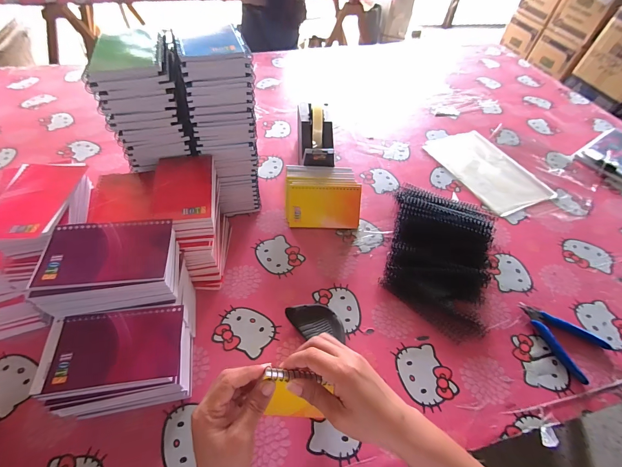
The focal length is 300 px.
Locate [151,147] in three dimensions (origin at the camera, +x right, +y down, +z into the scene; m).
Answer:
(-0.239, -0.127, 0.436)

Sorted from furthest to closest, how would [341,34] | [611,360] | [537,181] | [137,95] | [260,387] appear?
[341,34], [537,181], [611,360], [137,95], [260,387]

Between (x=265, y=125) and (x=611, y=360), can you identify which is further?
(x=265, y=125)

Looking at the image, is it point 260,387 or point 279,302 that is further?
point 279,302

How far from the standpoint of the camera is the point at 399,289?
0.509 m

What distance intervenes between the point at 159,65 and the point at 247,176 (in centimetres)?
20.6

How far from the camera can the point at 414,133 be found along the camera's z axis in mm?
795

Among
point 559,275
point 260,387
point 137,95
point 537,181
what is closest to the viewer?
point 260,387

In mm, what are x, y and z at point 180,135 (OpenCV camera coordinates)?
(-194, -144, 436)

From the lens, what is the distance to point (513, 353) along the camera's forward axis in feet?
1.491

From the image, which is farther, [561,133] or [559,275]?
[561,133]

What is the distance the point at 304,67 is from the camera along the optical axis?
3.384 feet

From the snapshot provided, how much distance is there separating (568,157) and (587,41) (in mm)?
1456

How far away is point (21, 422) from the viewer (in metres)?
0.348

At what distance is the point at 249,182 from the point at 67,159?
0.465 metres

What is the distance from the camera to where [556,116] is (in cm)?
89.3

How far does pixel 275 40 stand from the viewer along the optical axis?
1.480 metres

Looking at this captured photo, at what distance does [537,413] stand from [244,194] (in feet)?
1.806

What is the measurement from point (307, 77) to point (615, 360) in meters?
0.986

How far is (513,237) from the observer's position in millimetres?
591

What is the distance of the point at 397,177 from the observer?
68.4 cm

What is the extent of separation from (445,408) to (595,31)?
217.2 centimetres

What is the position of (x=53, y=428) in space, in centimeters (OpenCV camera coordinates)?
(-32.1, 24.2, 34.7)
